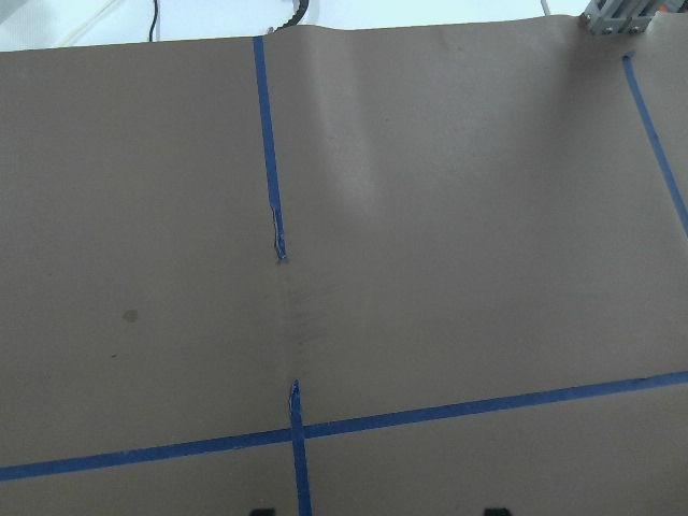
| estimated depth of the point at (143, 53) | 51.7 cm |
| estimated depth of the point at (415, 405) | 42.1 cm |
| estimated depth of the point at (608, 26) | 54.4 cm |
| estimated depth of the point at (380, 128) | 50.6 cm |
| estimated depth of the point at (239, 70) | 51.7 cm |
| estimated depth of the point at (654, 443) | 42.2 cm |
